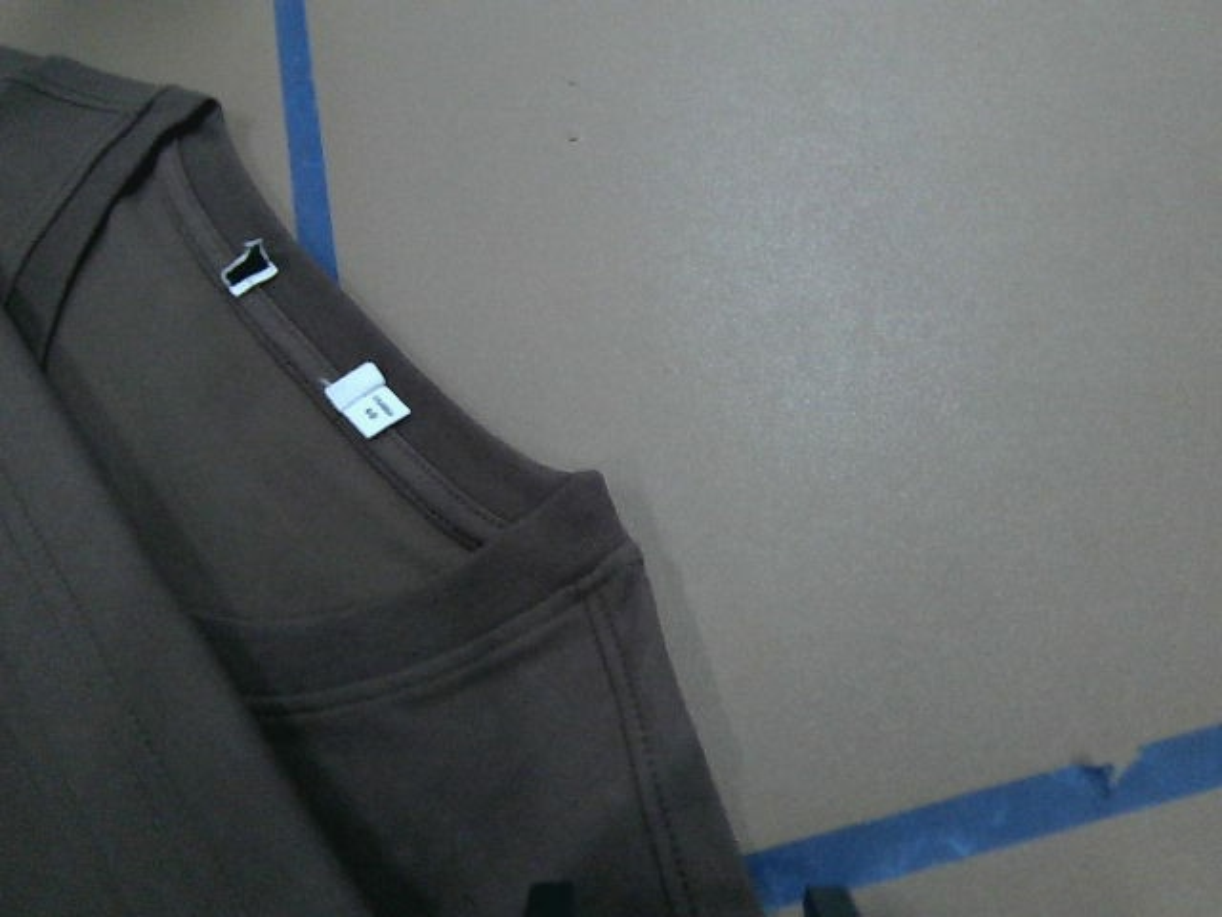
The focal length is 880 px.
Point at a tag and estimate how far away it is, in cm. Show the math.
Position in the image: (363, 396)
Edge pixels: (345, 417), (386, 386)
Apparent size = √((386 - 345)² + (417 - 386)²) = 51 px
Physical size ≈ 1.2 cm
Distance from the camera = focal length · physical size / apparent size = 880 · 1.2 / 51 = 20.7 cm
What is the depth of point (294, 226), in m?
0.24
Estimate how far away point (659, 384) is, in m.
0.21
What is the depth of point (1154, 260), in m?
0.20
